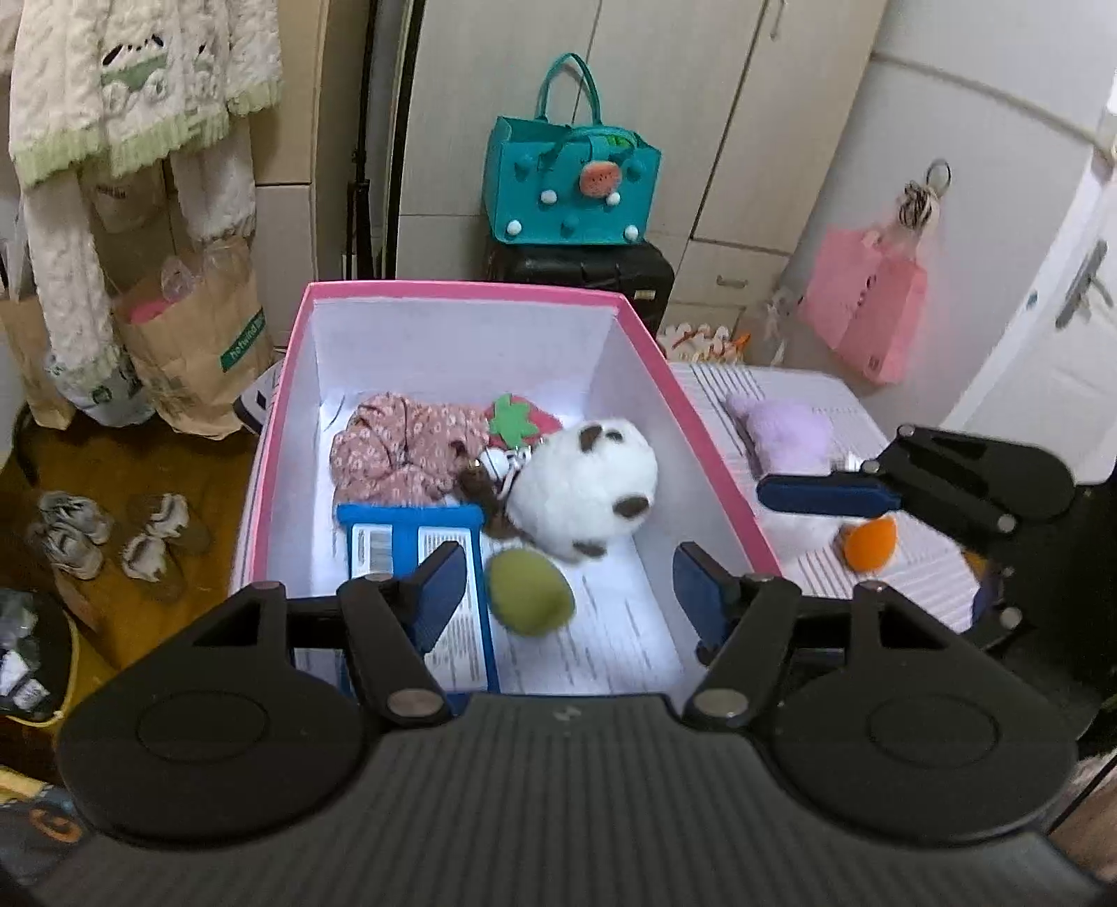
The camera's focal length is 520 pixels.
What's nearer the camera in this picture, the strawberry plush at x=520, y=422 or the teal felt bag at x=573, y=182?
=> The strawberry plush.
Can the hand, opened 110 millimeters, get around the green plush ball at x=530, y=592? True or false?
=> True.
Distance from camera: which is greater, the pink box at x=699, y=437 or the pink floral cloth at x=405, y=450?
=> The pink floral cloth.
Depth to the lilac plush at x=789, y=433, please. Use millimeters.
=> 401 millimeters.
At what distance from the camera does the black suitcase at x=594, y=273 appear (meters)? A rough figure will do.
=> 0.92 meters.
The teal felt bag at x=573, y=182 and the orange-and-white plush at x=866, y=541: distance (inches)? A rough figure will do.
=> 29 inches.
